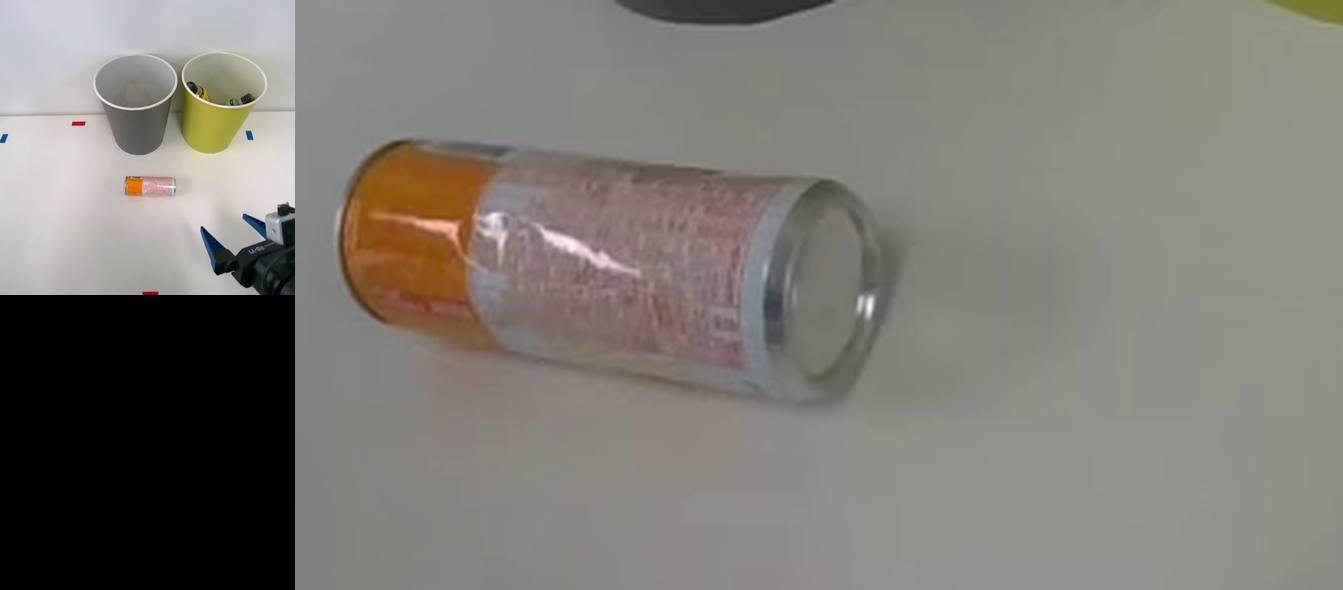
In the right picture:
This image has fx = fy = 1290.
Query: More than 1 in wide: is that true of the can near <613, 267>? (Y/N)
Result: Y.
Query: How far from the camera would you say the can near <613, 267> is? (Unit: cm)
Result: 29.4 cm.
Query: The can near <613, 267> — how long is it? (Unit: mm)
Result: 140 mm.
